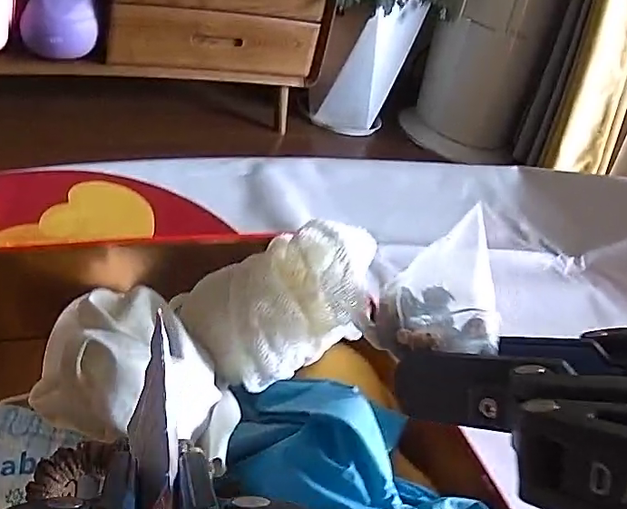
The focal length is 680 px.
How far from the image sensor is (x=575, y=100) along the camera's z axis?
161.1 cm

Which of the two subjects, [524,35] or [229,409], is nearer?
[229,409]

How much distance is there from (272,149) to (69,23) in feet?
1.885

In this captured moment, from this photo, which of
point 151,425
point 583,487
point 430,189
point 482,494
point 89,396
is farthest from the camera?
point 430,189

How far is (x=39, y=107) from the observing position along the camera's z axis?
1.538m

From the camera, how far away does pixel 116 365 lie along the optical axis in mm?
203

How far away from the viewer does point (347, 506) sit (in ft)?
0.664

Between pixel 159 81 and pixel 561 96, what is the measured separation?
42.38 inches

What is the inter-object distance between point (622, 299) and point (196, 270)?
1.149 feet

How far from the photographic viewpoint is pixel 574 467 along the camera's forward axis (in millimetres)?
106

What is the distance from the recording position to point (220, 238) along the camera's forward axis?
30.5 cm

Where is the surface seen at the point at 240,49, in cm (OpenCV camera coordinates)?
(-15.8, -48.4, 155.0)

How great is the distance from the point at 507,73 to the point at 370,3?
440 mm

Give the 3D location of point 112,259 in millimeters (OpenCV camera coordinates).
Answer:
(-86, 2, 283)

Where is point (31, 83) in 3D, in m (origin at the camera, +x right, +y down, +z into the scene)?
(-0.711, -0.456, 1.615)

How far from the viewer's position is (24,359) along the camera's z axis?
281 millimetres

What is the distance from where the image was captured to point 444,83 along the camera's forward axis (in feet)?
6.062

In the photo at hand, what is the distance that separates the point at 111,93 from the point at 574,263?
142.3 centimetres

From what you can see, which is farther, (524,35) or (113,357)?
(524,35)

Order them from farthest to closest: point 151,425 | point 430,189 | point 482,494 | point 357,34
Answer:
1. point 357,34
2. point 430,189
3. point 482,494
4. point 151,425

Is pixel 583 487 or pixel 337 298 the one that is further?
pixel 337 298

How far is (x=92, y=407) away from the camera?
7.97 inches

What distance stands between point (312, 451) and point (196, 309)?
0.070 m
